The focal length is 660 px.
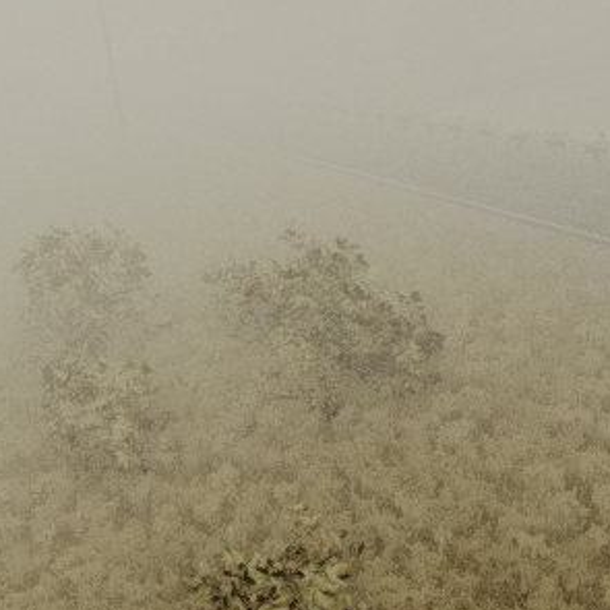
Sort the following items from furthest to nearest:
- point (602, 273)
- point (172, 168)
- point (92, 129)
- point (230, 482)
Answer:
point (92, 129), point (172, 168), point (602, 273), point (230, 482)

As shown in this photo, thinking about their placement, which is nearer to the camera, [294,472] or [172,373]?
[294,472]

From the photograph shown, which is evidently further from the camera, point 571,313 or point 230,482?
point 571,313

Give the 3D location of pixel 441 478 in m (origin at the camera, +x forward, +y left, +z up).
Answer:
(11.42, -2.27, -2.76)

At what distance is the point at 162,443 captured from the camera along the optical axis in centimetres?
1278

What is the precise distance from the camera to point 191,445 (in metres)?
12.4

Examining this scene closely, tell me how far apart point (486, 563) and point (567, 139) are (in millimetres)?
25636

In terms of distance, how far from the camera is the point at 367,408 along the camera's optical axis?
13102 millimetres

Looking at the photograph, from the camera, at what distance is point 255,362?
14.9 meters

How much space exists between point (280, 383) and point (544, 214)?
497 inches

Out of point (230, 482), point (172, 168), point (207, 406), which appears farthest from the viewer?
point (172, 168)

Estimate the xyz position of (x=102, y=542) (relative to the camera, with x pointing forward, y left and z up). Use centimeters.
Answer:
(1063, 301, -344)

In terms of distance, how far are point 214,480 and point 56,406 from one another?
298 cm

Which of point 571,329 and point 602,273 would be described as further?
point 602,273
